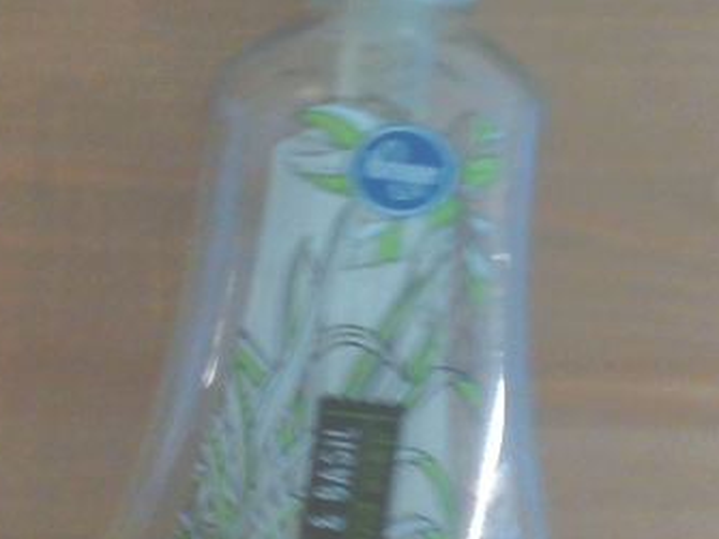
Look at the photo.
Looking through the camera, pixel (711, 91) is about 251 mm away.
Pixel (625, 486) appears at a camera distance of 238 mm.
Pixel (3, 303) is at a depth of 237 mm.
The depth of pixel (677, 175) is 248 mm.
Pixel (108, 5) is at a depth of 247 mm.
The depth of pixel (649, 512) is 238 mm.
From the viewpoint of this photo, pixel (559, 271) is 243 mm away.
